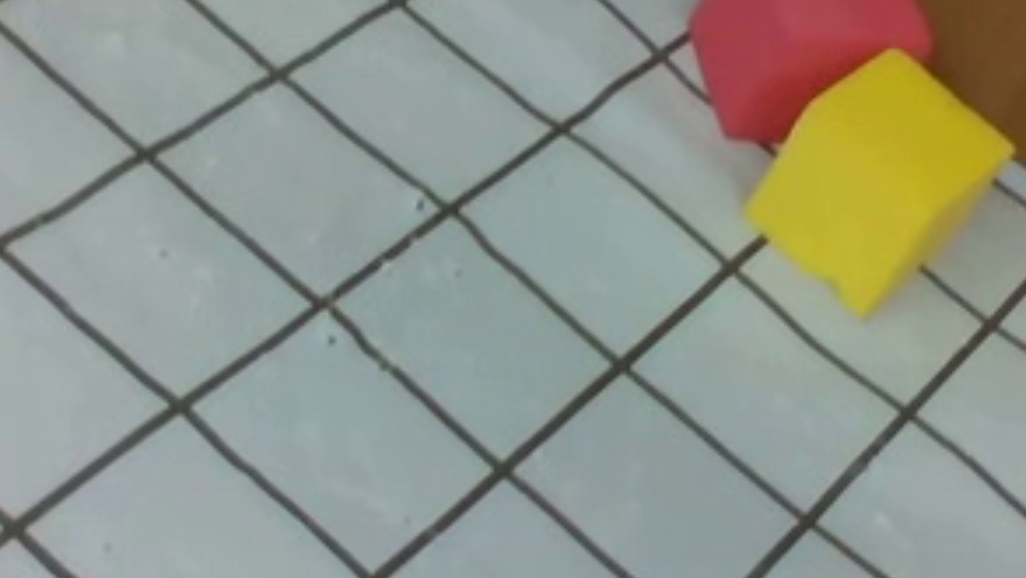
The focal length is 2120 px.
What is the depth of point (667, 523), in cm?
39.7
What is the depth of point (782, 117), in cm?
46.0
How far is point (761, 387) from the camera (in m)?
0.426
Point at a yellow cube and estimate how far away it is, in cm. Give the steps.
Pixel: (884, 169)
Endpoints: (802, 264), (947, 93)
Size in pixels = sqrt((947 - 802)^2 + (264 - 93)^2) = 224 px
Physical size: about 4.6 cm
Distance = focal length * physical size / size in pixels = 2120 * 4.6 / 224 = 43.5 cm
